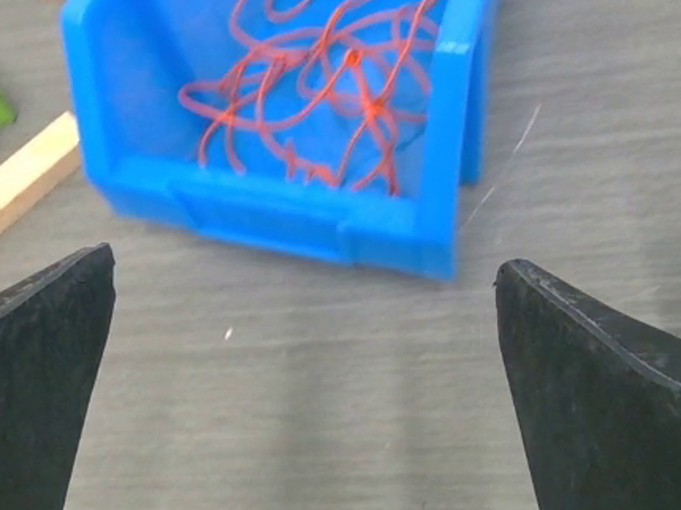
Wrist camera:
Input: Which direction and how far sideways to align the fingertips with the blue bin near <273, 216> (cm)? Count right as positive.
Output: -1.3
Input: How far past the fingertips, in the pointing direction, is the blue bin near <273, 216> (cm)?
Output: 7.9
